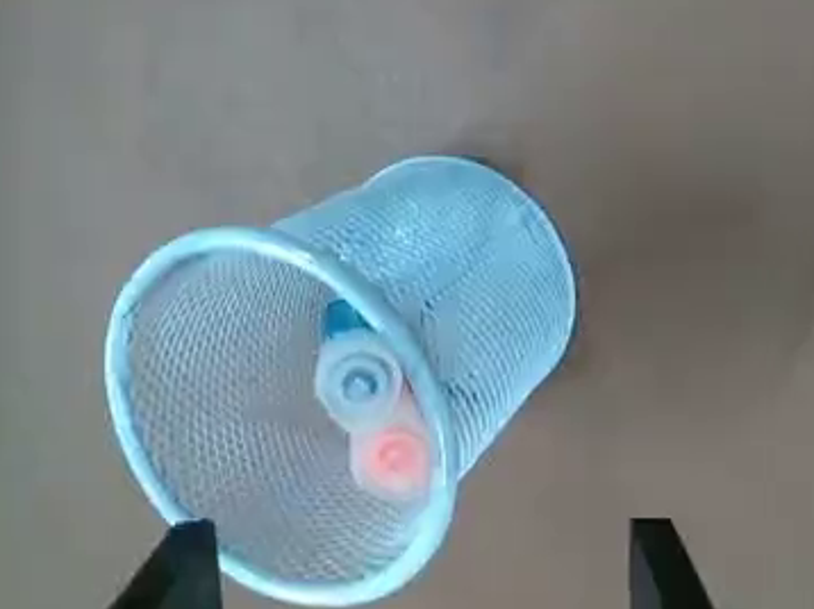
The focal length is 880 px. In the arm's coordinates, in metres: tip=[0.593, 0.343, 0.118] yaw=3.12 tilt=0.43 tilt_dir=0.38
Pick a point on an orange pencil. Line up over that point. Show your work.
Orange pencil: pixel (392, 457)
Spot straight below the gripper: (606, 313)
Gap right in the image ≈ -0.021 m
Gap up in the image ≈ -0.001 m
Image right, in the arm's axes = (cos(yaw), sin(yaw)) = (cos(3.12), sin(3.12)) = (-1.000, 0.022)
Image up, in the arm's axes = (-sin(yaw), cos(yaw)) = (-0.022, -1.000)
Move = gap right × image right + gap up × image up = -0.021 × (-1.000, 0.022) + (-0.001) × (-0.022, -1.000) = (0.021, 0.001) m
New position = tip + move = (0.593, 0.343) + (0.021, 0.001) = (0.614, 0.344) m
Length of the move = √(0.021² + 0.001²) = 0.021 m
Lined up before the move (within 0.02 m)? 0.021 ≥ 0.02, so no
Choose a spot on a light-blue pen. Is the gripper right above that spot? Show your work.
Light-blue pen: pixel (355, 376)
Spot straight below the gripper: (606, 313)
Gap right in the image ≈ -0.030 m
Gap up in the image ≈ 0.015 m (measured in the arm's xy plane; from this camera angle, the point appears below the landing spot)
Image right, in the arm's axes = (cos(yaw), sin(yaw)) = (cos(3.12), sin(3.12)) = (-1.000, 0.022)
Image up, in the arm's axes = (-sin(yaw), cos(yaw)) = (-0.022, -1.000)
Move = gap right × image right + gap up × image up = -0.030 × (-1.000, 0.022) + 0.015 × (-0.022, -1.000) = (0.030, -0.016) m
New position = tip + move = (0.593, 0.343) + (0.030, -0.016) = (0.623, 0.327) m
Length of the move = √(0.030² + (-0.016)²) = 0.034 m
Lined up (within 0.02 m)? 0.034 ≥ 0.02, so no
